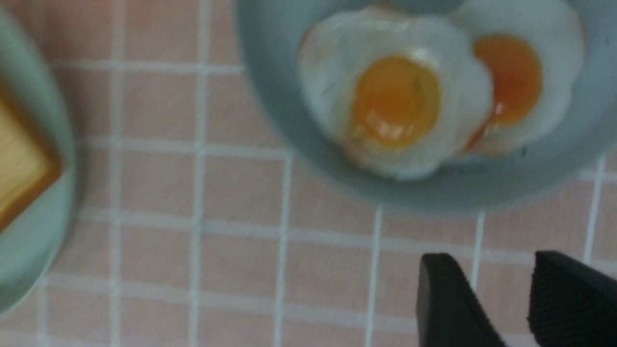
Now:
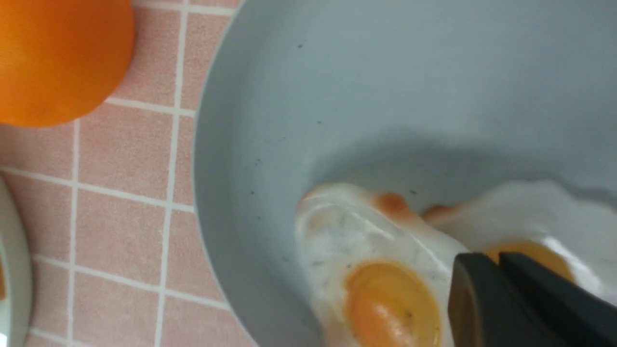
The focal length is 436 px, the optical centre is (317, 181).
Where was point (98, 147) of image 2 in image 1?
[138, 27]
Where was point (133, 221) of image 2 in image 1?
[174, 89]
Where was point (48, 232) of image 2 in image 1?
[98, 111]
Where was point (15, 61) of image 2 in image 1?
out of view
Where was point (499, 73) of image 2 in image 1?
out of view
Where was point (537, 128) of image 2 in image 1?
out of view
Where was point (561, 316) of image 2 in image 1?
on the gripper
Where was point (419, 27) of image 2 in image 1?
out of view
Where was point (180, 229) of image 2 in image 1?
[215, 89]
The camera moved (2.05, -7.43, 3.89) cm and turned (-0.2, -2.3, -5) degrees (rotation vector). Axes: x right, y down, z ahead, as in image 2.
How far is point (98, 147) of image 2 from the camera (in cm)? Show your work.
Same point in image 1: (138, 27)
Lens distortion: small
Without the rotation = (138, 27) rotated by (0.2, 2.3, 5) degrees = (172, 14)
Disparity in y = 14 − 147 = -133 px
Pixels from centre = 14 − 181 = -167 px
Depth = (focal length × move down − pixels from centre × move ahead) / disparity = (436 × (-7.43) − (-167) × 3.89) / (-133) = (-3239.48 − (-649.63)) / (-133) = -2589.85 / (-133) = 19.5 cm
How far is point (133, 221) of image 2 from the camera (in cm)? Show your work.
Same point in image 1: (174, 89)
Lens distortion: small
Without the rotation = (174, 89) rotated by (0.2, 2.3, 5) degrees = (202, 77)
Disparity in y = 77 − 221 = -144 px
Pixels from centre = 77 − 181 = -104 px
Depth = (focal length × move down − pixels from centre × move ahead) / disparity = (436 × (-7.43) − (-104) × 3.89) / (-144) = (-3239.48 − (-404.56)) / (-144) = -2834.92 / (-144) = 19.7 cm
